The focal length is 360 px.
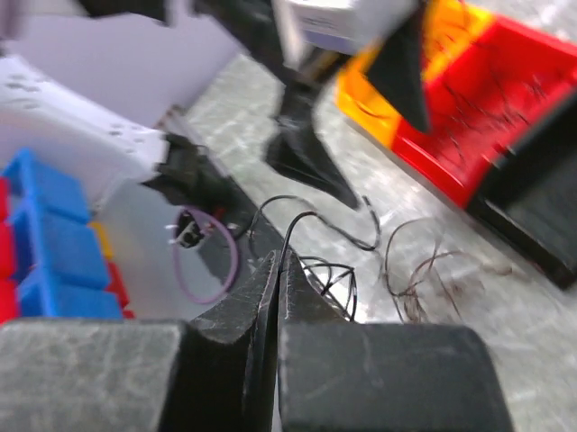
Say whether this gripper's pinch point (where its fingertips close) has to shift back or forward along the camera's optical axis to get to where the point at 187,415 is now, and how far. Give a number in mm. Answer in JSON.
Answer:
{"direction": "back", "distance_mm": 114}

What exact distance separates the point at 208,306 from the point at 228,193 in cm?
18.4

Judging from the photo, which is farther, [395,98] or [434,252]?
[434,252]

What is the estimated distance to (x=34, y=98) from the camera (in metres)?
0.371

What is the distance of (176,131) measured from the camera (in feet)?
2.419

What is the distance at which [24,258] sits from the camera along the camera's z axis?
1.766 ft

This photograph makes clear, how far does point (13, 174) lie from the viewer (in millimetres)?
625

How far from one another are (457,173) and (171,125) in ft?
1.909

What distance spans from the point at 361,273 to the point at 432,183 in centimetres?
13.8

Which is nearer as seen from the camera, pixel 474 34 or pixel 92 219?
pixel 474 34

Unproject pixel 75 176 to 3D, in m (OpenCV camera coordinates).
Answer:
(-0.455, -0.077, 0.726)

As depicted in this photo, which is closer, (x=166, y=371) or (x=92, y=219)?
(x=166, y=371)

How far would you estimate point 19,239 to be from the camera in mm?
536

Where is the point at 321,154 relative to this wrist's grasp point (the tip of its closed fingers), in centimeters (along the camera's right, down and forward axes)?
(2.2, -5.8, 8.3)

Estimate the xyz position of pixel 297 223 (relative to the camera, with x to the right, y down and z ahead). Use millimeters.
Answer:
(3, 14, 516)

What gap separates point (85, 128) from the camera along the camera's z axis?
0.408 meters

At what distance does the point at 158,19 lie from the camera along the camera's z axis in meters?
0.229

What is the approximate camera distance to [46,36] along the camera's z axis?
0.579 meters

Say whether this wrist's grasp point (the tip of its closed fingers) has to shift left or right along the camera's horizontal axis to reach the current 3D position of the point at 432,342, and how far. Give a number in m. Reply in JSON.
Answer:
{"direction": "right", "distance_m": 0.018}

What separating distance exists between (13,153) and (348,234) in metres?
0.618

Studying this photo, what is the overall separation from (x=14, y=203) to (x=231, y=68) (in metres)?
0.455

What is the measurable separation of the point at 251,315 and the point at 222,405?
0.031m

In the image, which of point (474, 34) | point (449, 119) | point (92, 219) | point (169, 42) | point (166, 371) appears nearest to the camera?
point (166, 371)

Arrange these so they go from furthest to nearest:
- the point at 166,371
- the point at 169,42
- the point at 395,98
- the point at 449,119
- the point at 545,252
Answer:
the point at 169,42, the point at 449,119, the point at 545,252, the point at 395,98, the point at 166,371

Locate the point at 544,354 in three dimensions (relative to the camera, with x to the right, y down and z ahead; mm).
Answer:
(235, 133, 331)

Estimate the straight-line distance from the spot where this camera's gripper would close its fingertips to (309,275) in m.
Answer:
0.336

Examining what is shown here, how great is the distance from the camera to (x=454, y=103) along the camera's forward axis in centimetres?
43.4
